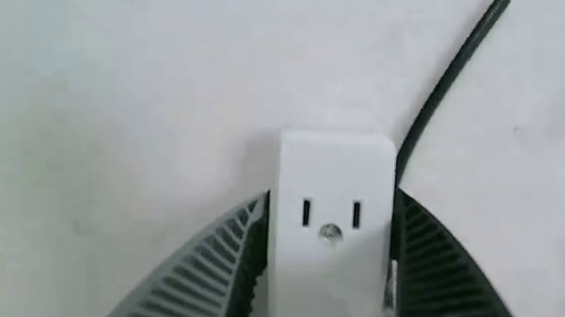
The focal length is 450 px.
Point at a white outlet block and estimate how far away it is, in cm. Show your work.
Position in the image: (332, 198)
Edge pixels: (269, 237), (389, 244)
Size in pixels = √((389 - 269)² + (244 - 237)²) = 120 px
True size ≈ 2.9 cm
Distance = focal length × true size / size in pixels = 450 × 2.9 / 120 = 10.9 cm
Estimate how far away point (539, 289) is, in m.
0.132
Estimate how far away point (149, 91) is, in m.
0.138
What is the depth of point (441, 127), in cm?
13.0
